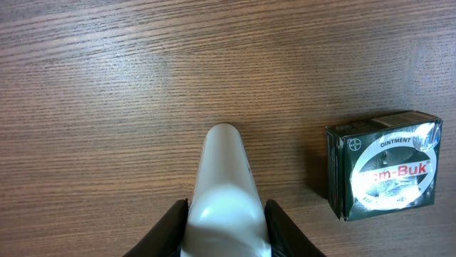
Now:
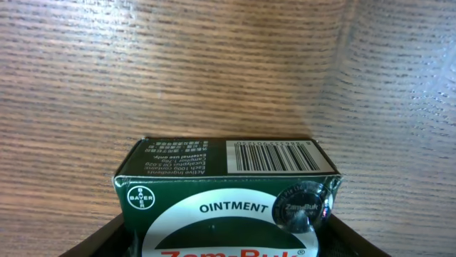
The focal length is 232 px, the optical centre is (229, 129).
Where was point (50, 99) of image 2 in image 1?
[274, 117]
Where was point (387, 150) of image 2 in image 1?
[446, 111]
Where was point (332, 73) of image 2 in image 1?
[409, 79]
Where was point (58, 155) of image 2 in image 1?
[274, 147]
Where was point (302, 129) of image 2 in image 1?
[398, 109]
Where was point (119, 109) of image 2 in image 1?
[307, 116]
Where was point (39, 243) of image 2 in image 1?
hidden
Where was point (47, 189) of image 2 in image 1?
[266, 168]
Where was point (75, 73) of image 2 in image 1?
[288, 102]
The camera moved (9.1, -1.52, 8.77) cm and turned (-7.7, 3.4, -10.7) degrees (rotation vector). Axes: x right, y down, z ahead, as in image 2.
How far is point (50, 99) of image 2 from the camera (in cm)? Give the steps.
Match in image 1: (274, 117)
Lens distortion: small
Corrected for the turn = (274, 117) rotated by (7.7, -3.4, 10.7) degrees = (265, 93)
Shift in x = 265 - 50 = 215 px
Pixels from centre = 265 - 229 = 36 px
Depth = (focal length * move right - pixels from centre * move ahead) / shift = (232 * 9.1 - 36 * 8.77) / 215 = (2111.2 - 315.72) / 215 = 1795.48 / 215 = 8.4 cm
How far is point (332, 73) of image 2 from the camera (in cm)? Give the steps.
Match in image 1: (409, 79)
Lens distortion: small
Corrected for the turn = (409, 79) rotated by (7.7, -3.4, 10.7) degrees = (401, 82)
Shift in x = 401 - 332 = 69 px
Pixels from centre = 401 - 229 = 172 px
Depth = (focal length * move right - pixels from centre * move ahead) / shift = (232 * 9.1 - 172 * 8.77) / 69 = (2111.2 - 1508.44) / 69 = 602.76 / 69 = 8.7 cm
